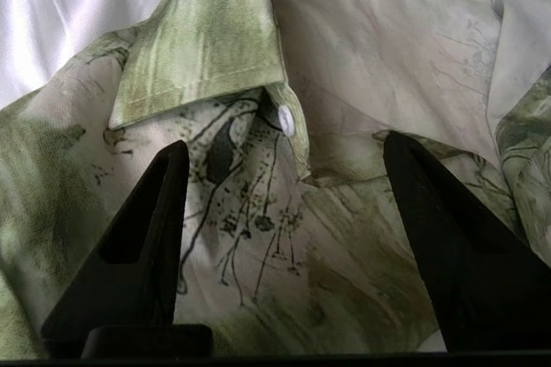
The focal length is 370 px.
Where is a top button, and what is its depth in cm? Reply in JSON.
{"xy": [285, 120], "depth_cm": 13.7}
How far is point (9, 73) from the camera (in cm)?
14.3
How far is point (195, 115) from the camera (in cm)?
14.5
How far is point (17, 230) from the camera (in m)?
0.099
